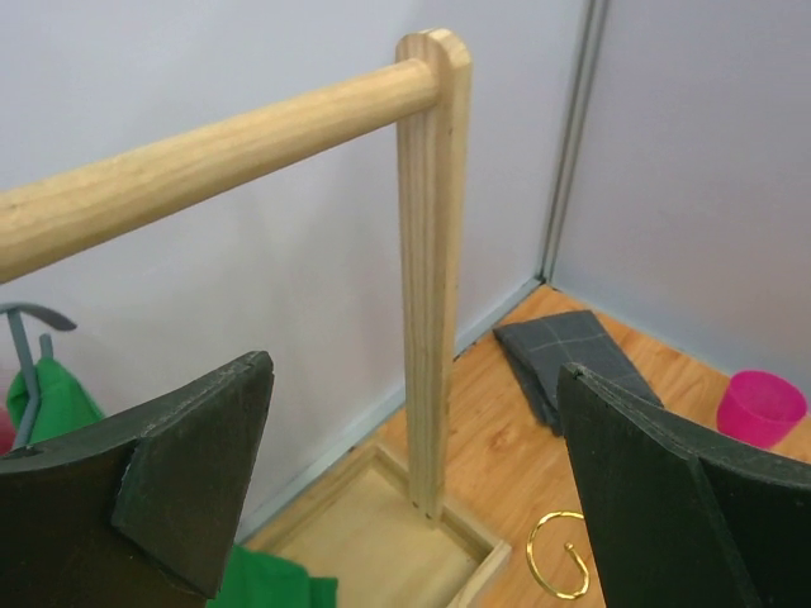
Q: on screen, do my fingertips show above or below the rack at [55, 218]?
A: Below
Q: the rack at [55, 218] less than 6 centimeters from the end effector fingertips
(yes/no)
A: No
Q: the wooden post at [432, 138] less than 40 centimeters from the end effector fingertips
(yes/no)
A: Yes
